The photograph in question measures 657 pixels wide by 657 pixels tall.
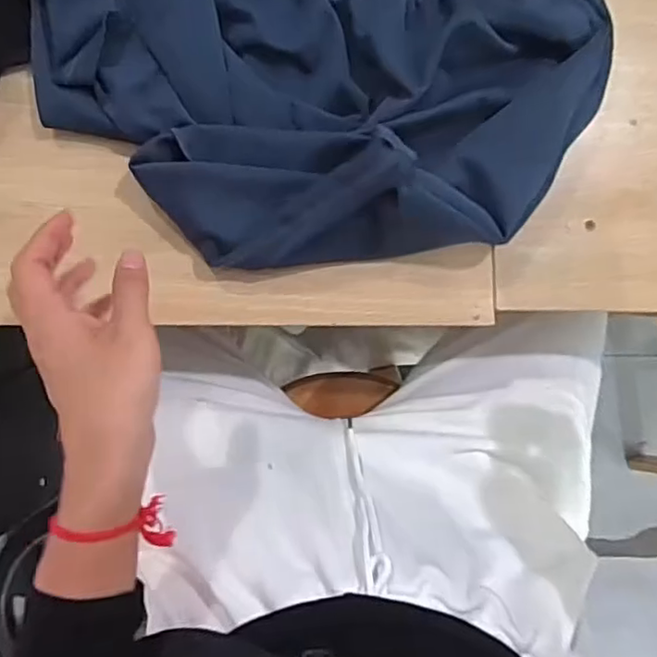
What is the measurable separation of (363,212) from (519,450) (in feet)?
0.84

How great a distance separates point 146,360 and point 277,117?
23.6 centimetres

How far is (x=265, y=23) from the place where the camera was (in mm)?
472

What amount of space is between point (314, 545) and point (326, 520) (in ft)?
0.07

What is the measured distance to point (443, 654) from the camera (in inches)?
15.67

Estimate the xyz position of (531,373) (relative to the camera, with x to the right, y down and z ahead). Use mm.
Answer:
(189, 39, 592)

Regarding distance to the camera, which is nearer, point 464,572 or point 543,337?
point 464,572

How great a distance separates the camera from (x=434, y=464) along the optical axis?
0.54m

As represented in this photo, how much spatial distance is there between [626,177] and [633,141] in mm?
34

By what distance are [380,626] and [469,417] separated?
21.5 cm

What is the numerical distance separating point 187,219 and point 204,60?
13.0 centimetres

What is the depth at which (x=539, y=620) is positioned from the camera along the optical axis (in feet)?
1.51

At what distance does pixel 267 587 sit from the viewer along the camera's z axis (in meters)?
0.43

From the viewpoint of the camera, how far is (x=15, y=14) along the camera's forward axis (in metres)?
0.50

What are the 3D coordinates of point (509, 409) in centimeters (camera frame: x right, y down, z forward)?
(16.1, 7.0, 57.0)

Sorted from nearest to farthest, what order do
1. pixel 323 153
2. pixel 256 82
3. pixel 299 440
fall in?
pixel 323 153
pixel 256 82
pixel 299 440

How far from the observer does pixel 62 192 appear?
494 mm

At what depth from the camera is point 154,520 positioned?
0.40m

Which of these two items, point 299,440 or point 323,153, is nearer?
point 323,153

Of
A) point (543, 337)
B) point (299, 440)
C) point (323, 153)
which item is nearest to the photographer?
point (323, 153)

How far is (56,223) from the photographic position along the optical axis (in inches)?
15.40

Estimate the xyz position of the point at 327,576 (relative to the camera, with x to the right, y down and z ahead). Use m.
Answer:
(-0.003, 0.166, 0.433)

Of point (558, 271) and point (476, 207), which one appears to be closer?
point (476, 207)
